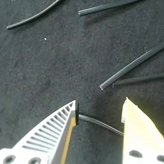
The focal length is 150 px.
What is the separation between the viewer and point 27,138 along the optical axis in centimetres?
8.6

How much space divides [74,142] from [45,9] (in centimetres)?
13.4

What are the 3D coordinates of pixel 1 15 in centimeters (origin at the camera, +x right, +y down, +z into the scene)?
(-9.0, -7.4, 17.5)

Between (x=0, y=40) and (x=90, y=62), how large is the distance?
10.5 cm

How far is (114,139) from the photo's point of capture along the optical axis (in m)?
0.13

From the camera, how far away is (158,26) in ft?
0.43

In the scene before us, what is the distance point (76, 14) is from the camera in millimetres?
153

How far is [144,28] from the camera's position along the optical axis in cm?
13.5

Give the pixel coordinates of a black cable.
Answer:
[98, 124]

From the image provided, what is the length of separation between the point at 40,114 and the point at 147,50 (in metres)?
0.11

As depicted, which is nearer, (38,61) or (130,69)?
(130,69)

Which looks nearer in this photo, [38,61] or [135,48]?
[135,48]

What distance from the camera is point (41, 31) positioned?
0.16 meters

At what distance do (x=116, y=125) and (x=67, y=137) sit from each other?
0.168ft

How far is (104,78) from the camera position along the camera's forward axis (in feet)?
0.46

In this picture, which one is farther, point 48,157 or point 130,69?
point 130,69

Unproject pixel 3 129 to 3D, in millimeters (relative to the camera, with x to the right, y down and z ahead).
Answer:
(-79, 47, 158)

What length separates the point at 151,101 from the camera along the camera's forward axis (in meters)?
0.13
